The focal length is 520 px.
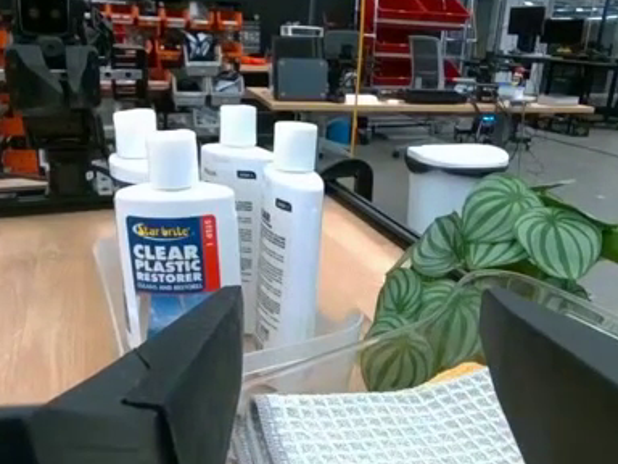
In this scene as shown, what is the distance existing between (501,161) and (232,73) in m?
1.24

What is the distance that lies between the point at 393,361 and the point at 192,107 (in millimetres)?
2121

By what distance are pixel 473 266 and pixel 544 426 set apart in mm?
283

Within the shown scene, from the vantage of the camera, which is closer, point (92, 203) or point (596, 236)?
point (596, 236)

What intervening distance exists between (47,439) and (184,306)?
265 mm

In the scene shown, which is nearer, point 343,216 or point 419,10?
point 343,216

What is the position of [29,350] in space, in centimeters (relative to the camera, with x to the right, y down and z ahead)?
(-21.4, 9.0, 40.4)

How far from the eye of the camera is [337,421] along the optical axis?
0.736 feet

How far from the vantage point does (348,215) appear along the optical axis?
72.8cm

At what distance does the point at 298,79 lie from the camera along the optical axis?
7.909 ft

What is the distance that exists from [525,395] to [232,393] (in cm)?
5.0

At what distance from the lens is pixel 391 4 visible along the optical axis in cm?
470.5

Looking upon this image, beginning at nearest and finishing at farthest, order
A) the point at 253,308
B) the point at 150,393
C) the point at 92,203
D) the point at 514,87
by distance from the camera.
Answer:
the point at 150,393, the point at 253,308, the point at 92,203, the point at 514,87

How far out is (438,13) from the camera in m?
4.79

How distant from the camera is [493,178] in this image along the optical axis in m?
0.38

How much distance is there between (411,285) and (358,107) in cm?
212.4

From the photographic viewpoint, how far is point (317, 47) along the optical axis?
249.2 cm

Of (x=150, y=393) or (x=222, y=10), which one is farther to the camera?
(x=222, y=10)

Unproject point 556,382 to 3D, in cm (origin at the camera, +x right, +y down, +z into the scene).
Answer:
(3.8, 2.3, 7.9)

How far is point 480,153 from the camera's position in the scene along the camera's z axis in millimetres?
2280

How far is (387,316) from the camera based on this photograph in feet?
1.18

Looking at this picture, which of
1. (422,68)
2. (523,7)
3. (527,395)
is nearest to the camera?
(527,395)

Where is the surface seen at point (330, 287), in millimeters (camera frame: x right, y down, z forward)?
(22, 55, 518)
